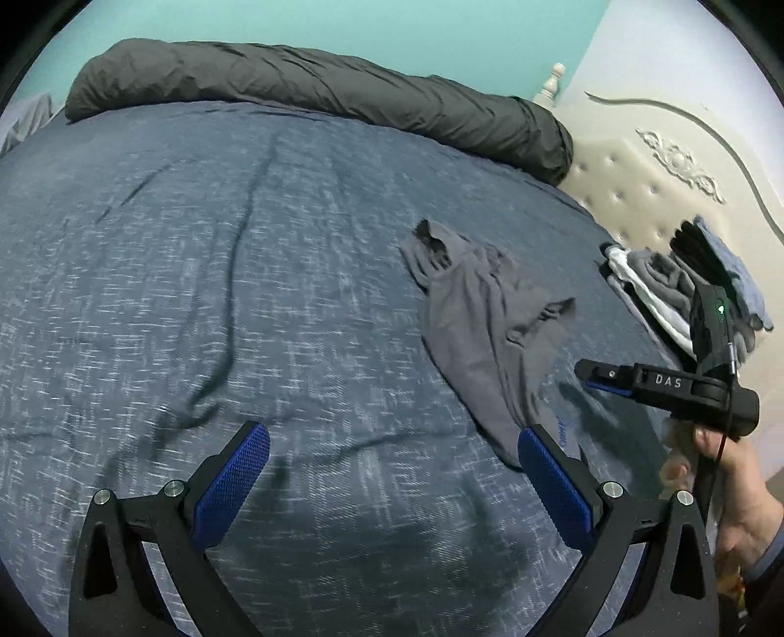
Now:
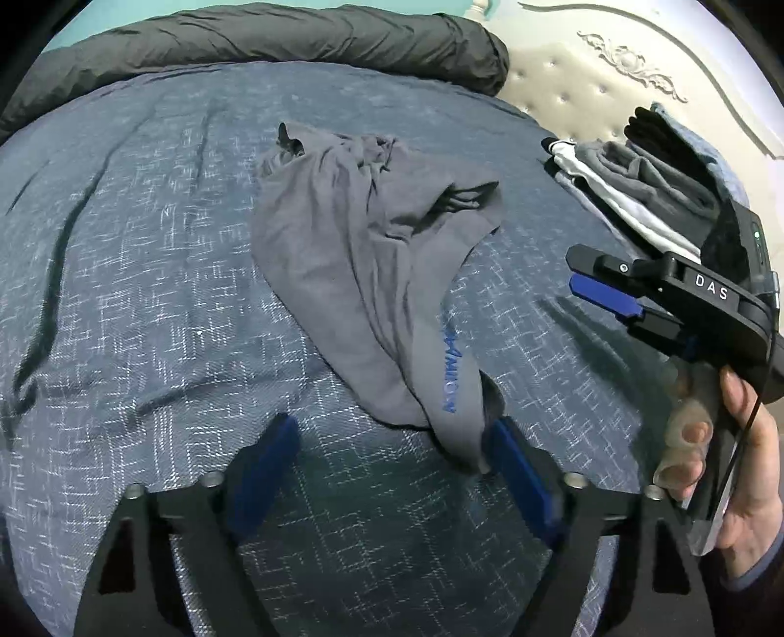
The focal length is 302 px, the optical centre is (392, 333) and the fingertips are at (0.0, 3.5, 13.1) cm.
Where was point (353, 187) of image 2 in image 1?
[495, 301]
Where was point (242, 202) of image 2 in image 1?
[404, 288]
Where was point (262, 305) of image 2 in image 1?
[432, 380]
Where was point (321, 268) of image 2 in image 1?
[478, 361]
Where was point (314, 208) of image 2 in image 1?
[470, 314]
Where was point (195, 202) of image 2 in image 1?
[367, 279]
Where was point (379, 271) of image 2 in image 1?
[511, 368]
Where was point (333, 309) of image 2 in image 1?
[489, 393]
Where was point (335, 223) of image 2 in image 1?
[486, 329]
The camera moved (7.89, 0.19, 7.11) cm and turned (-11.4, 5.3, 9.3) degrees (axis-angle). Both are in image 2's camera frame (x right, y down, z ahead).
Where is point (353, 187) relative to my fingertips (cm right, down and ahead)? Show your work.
Match in image 1: (495, 301)
Lens distortion: too large to triangulate
Depth ≈ 17.0 cm
Right of the camera ≈ -2.4 cm
Down from the camera ≈ -9.0 cm
Offset = (right, down, depth) − fingertips = (-2.4, -9.0, 17.0) − (0.0, 3.5, 13.1) = (-2.4, -12.5, 3.9) cm
Would closing now pinch that exact spot? no
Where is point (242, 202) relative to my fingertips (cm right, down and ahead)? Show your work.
Match in image 1: (404, 288)
Lens distortion: too large to triangulate
Depth ≈ 17.3 cm
Right of the camera ≈ -10.2 cm
Down from the camera ≈ -9.0 cm
Offset = (right, down, depth) − fingertips = (-10.2, -9.0, 17.3) − (0.0, 3.5, 13.1) = (-10.2, -12.5, 4.2) cm
Would closing now pinch that exact spot? no
